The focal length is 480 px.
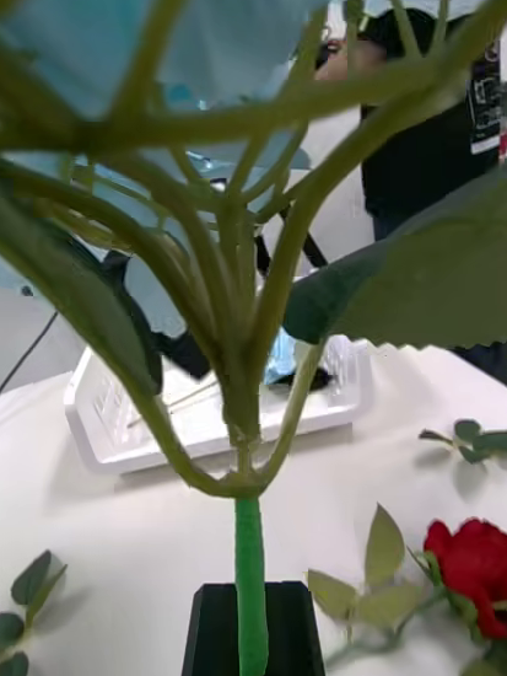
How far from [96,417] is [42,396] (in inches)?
11.34

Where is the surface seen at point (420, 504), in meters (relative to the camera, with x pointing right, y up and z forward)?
(0.166, -0.166, 0.475)

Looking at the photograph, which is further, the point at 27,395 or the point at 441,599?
the point at 27,395

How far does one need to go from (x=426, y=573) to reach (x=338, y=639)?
0.308 ft

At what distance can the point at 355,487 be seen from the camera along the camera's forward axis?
1.683ft

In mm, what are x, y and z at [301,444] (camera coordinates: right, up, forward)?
(59, -131, 591)

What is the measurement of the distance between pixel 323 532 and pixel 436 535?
0.389 ft

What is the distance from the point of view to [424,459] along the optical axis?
531 mm

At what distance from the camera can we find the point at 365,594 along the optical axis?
1.297 ft

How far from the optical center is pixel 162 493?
0.562m

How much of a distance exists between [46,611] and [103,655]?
87 millimetres

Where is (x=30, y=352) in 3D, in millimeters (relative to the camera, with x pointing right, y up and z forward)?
(-954, -61, 2032)

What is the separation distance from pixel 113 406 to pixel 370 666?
0.470 meters

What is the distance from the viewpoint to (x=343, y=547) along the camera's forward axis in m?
0.448

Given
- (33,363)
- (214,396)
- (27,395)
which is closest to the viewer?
(214,396)

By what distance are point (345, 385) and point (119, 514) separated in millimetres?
319

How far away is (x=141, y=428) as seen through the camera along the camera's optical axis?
67.0 centimetres

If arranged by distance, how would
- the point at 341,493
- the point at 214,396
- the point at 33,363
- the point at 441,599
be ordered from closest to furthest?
the point at 441,599
the point at 341,493
the point at 214,396
the point at 33,363

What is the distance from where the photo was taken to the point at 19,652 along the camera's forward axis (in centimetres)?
39.9

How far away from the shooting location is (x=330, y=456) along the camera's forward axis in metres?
0.563

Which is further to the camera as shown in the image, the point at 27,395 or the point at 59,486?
the point at 27,395

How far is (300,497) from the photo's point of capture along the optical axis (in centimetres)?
51.5
